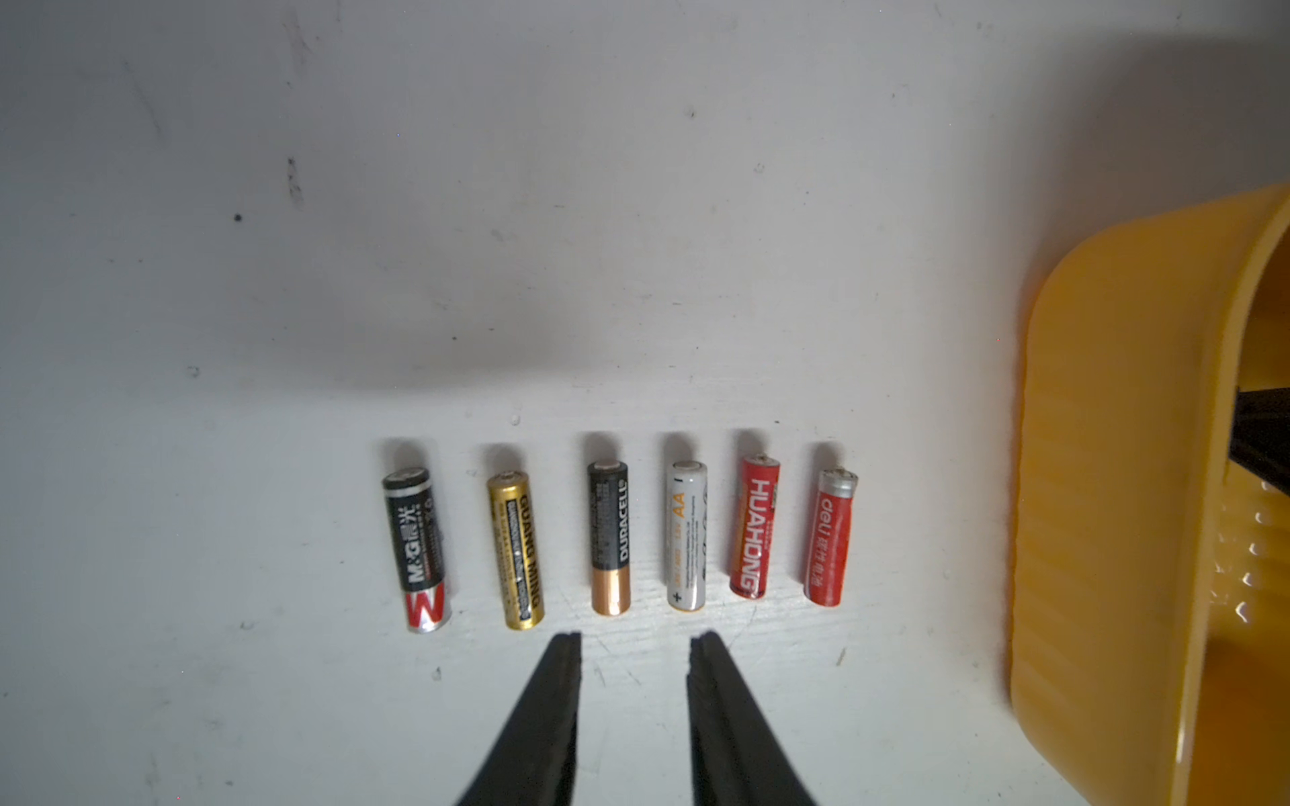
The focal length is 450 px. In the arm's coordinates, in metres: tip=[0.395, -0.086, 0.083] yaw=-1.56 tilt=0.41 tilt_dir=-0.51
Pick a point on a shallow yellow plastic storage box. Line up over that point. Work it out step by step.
Shallow yellow plastic storage box: pixel (1153, 532)
Going straight down, the gripper lands at: (604, 538)
Gap right in the picture: about 0.162 m
Gap up in the picture: about 0.005 m
Picture right, in the arm's axes = (cos(yaw), sin(yaw)) = (cos(-1.56), sin(-1.56)) = (0.011, -1.000)
Picture up, in the arm's axes = (-sin(yaw), cos(yaw)) = (1.000, 0.011)
Move = gap right * picture right + gap up * picture up = 0.162 * (0.011, -1.000) + 0.005 * (1.000, 0.011) = (0.007, -0.162) m
Goal = tip + move = (0.395, -0.086) + (0.007, -0.162) = (0.402, -0.248) m
Length of the move = sqrt(0.007^2 + (-0.162)^2) = 0.162 m
Lined up to begin with (within 0.02 m)? 0.162 >= 0.02, so no
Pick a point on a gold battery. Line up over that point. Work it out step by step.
Gold battery: pixel (508, 485)
Going straight down, the gripper lands at: (604, 538)
Gap right in the picture: about -0.031 m
Gap up in the picture: about 0.018 m
Picture right, in the arm's axes = (cos(yaw), sin(yaw)) = (cos(-1.56), sin(-1.56)) = (0.011, -1.000)
Picture up, in the arm's axes = (-sin(yaw), cos(yaw)) = (1.000, 0.011)
Move = gap right * picture right + gap up * picture up = -0.031 * (0.011, -1.000) + 0.018 * (1.000, 0.011) = (0.018, 0.031) m
Goal = tip + move = (0.395, -0.086) + (0.018, 0.031) = (0.413, -0.055) m
Length of the move = sqrt(0.018^2 + 0.031^2) = 0.036 m
Lined up to begin with (within 0.02 m)? 0.036 >= 0.02, so no
